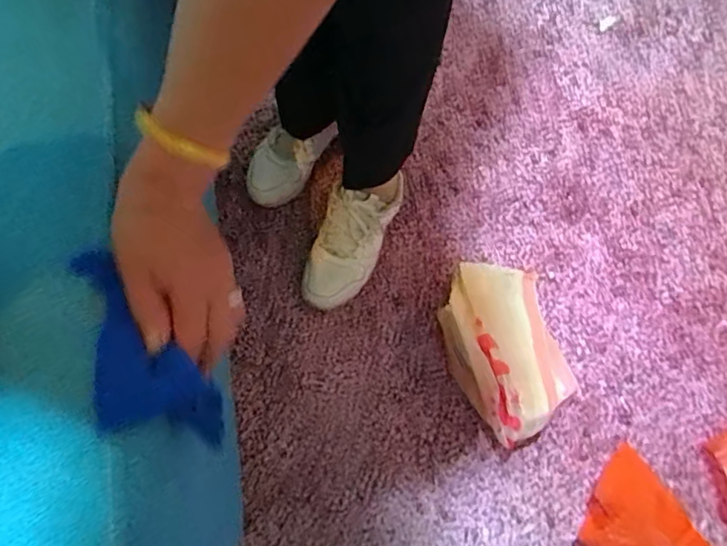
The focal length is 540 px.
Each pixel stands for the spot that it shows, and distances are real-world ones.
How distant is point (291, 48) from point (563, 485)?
60.1cm

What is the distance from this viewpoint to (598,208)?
81.5cm

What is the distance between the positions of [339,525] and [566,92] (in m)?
0.75

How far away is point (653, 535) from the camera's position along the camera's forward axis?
524 mm

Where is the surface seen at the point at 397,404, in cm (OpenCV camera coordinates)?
(4.4, 17.3, 70.6)

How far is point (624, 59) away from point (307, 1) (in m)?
0.82

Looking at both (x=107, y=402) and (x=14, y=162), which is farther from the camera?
(x=14, y=162)

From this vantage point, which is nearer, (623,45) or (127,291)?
(127,291)

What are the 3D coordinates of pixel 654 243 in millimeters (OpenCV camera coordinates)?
(428, -43, 792)

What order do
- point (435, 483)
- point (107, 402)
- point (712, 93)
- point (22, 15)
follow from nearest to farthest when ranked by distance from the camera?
point (107, 402) < point (22, 15) < point (435, 483) < point (712, 93)

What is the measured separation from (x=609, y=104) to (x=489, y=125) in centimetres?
21.0

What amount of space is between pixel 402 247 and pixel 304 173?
18.8 cm

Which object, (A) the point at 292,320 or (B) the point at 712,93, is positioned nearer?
(A) the point at 292,320

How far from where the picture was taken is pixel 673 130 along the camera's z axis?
2.846 feet

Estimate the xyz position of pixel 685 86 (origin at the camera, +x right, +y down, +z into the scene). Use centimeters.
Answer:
(54.1, -31.4, 90.5)

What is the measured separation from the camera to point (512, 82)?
2.985ft

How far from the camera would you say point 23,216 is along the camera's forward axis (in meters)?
0.37

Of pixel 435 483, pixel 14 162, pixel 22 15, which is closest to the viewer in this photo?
pixel 14 162

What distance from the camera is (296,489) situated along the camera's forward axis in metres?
0.66

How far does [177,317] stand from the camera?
360mm

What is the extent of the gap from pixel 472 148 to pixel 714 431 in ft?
1.69

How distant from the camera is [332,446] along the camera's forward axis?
0.68m

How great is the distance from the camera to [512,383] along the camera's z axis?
0.65 m
